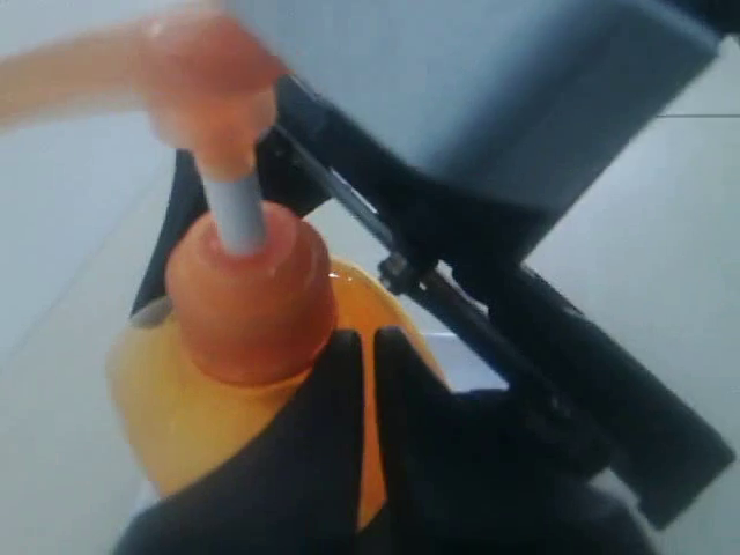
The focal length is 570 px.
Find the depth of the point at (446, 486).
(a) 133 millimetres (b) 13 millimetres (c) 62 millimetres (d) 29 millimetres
(c)

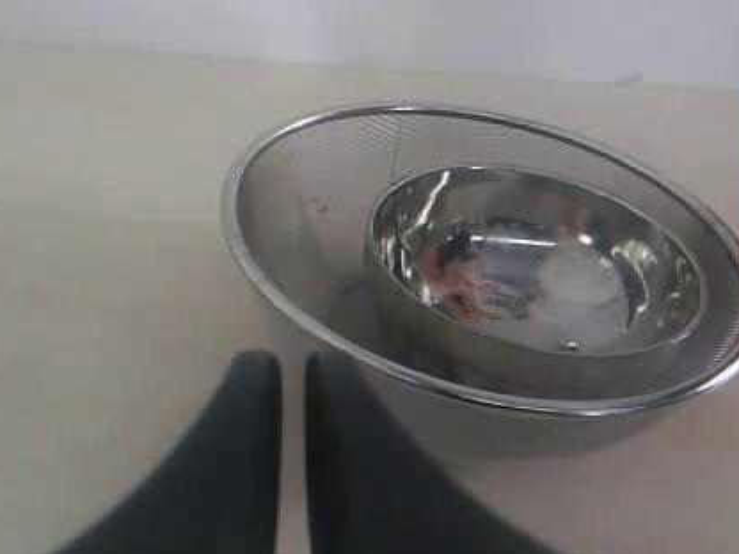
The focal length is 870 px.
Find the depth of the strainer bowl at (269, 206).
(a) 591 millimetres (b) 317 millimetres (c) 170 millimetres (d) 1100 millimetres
(b)

